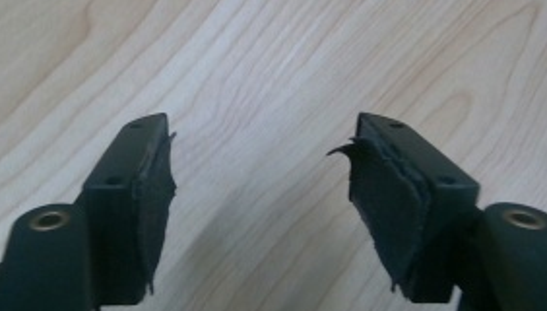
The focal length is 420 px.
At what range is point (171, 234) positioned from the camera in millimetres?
123

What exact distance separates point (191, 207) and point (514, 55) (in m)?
0.122

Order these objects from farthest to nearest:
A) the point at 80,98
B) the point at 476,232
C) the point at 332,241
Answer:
the point at 80,98
the point at 332,241
the point at 476,232

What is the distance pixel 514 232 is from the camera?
0.071 metres

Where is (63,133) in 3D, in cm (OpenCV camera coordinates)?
(-7.2, -0.8, 13.8)

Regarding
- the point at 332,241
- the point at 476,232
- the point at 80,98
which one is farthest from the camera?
the point at 80,98

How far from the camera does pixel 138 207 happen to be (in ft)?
0.239

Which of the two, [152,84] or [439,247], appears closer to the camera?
[439,247]

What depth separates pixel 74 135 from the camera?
0.138m

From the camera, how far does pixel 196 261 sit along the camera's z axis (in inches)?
4.70

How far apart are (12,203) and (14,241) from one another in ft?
0.246

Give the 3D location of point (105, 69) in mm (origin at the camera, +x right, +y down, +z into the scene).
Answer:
(-62, -32, 150)

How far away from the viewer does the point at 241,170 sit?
0.133 metres

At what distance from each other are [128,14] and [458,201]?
140mm

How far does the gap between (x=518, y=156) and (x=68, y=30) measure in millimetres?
165

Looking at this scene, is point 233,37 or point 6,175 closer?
point 6,175

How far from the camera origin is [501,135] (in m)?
0.139

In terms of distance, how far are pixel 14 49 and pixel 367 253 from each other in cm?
14.8

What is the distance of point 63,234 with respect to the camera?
6.6cm

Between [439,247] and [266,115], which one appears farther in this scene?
[266,115]

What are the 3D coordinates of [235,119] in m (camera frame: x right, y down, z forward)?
(-0.013, -0.012, 0.141)

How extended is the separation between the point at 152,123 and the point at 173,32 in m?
0.075

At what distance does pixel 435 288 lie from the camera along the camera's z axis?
0.274 feet
